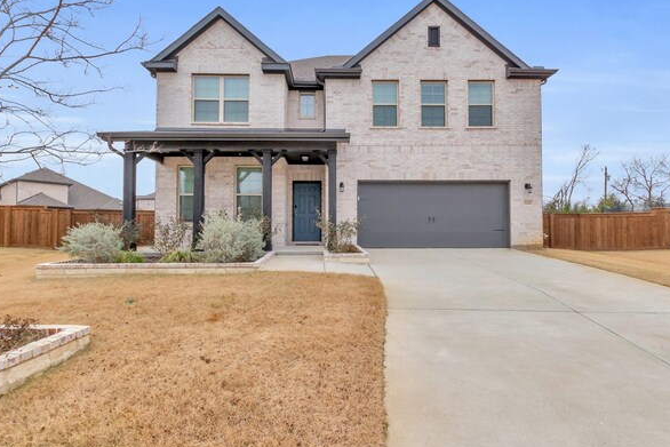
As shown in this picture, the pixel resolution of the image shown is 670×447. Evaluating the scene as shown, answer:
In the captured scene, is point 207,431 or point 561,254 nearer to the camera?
point 207,431

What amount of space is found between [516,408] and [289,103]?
12912 millimetres

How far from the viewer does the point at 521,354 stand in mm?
3777

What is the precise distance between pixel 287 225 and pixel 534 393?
10.9 meters

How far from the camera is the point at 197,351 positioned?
11.8 ft

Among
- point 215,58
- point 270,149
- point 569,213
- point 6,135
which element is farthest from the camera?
point 569,213

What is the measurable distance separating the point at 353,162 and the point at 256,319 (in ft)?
29.5

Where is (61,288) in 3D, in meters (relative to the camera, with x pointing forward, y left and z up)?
(6.61, 4.88, -1.16)

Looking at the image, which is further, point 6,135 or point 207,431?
point 6,135

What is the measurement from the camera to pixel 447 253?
38.5 feet

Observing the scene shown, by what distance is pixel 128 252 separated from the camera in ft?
29.9

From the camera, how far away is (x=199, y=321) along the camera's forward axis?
4.58 metres

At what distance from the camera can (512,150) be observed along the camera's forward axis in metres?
13.0

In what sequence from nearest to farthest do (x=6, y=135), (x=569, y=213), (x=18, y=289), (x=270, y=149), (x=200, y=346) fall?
(x=6, y=135) < (x=200, y=346) < (x=18, y=289) < (x=270, y=149) < (x=569, y=213)

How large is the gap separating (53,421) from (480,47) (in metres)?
14.7

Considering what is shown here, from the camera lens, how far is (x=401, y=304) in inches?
219

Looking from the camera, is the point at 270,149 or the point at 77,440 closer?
the point at 77,440

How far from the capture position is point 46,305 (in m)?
5.37

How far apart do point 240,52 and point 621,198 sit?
40.4m

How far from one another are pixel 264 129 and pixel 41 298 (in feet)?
28.3

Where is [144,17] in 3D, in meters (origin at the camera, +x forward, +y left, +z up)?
(3.71, 1.91, 2.07)

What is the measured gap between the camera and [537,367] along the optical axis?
3.48 metres

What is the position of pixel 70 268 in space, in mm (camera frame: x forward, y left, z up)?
(7902, 5642, -947)
